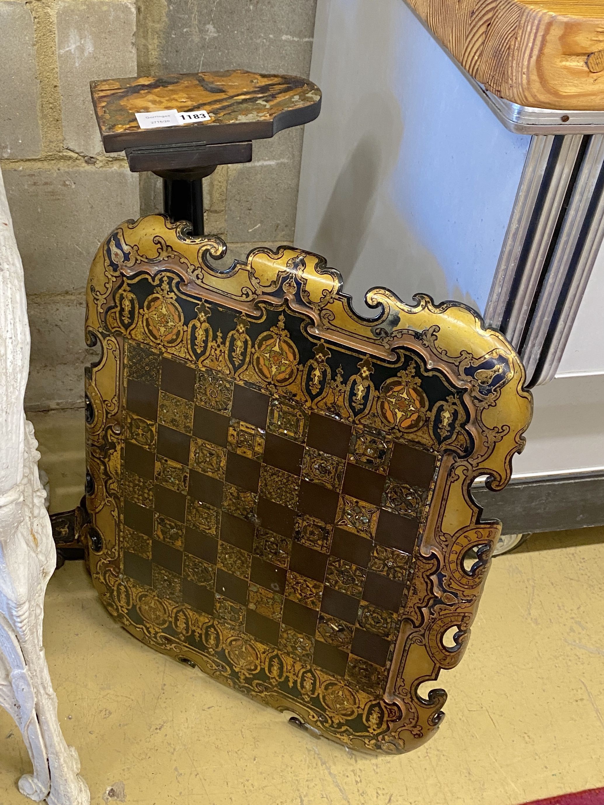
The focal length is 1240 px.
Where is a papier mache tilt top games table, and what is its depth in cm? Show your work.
Location: (281, 443)
Opposite edges: (155, 81), (392, 747)
Size in the image = √((392 - 155)² + (747 - 81)²) = 707 px
Actual size ≈ 96.3 cm
Distance = focal length · actual size / size in the image = 1240 · 96.3 / 707 = 168.9 cm
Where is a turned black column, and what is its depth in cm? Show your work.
Location: (185, 201)
Opposite edges: (172, 179), (202, 234)
Size in the image = √((202 - 172)² + (234 - 179)²) = 63 px
Actual size ≈ 9.1 cm
Distance = focal length · actual size / size in the image = 1240 · 9.1 / 63 = 179.1 cm
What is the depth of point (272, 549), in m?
1.756
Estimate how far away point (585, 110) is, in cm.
144.4
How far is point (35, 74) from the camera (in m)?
1.951
